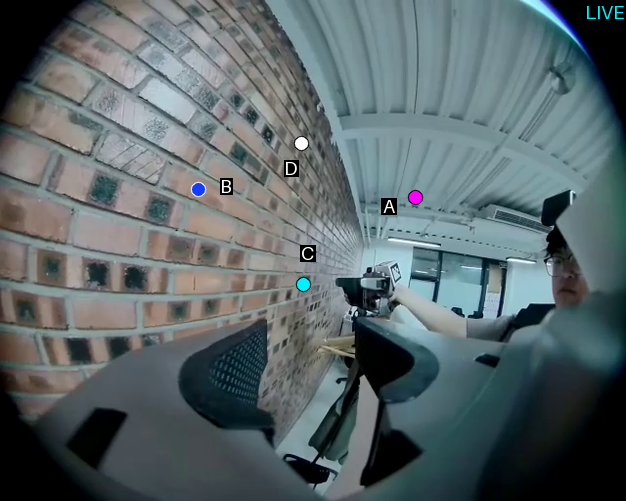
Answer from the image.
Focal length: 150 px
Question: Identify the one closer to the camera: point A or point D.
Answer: Going with point D.

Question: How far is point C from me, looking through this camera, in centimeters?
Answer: 72.4 centimeters or so.

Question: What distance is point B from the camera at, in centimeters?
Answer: Maybe 23.1 centimeters.

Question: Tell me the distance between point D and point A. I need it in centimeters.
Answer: It's about 226.5 centimeters.

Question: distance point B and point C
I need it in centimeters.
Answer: My estimate is 59.9 centimeters.

